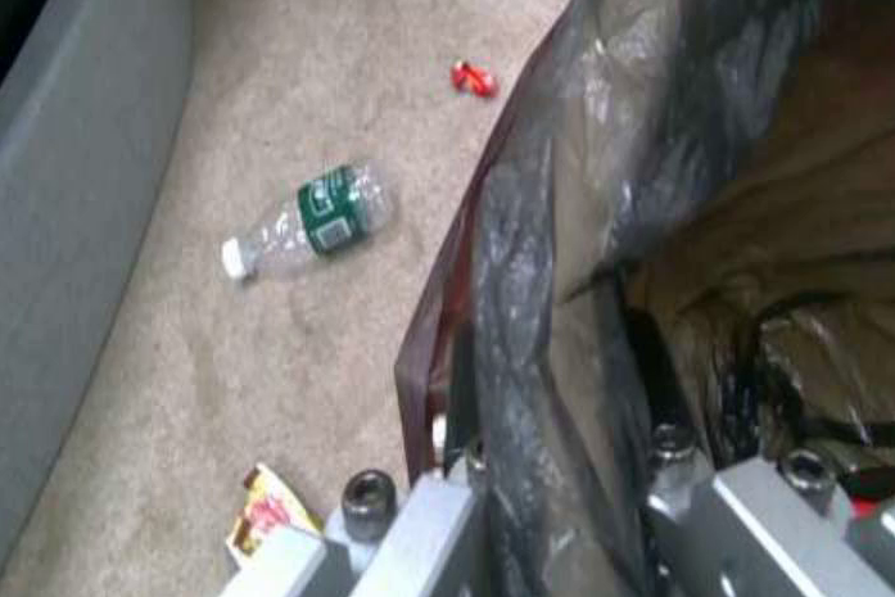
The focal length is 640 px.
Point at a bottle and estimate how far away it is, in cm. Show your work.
Position in the image: (343, 206)
Endpoints: (225, 268), (382, 186)
Apparent span = √((382 - 225)² + (268 - 186)²) = 177 px
Actual span ≈ 18.7 cm
Distance = focal length × actual span / apparent span = 640 × 18.7 / 177 = 67.6 cm
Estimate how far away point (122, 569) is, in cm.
59.4
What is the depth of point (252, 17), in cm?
97.6
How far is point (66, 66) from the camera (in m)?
0.641
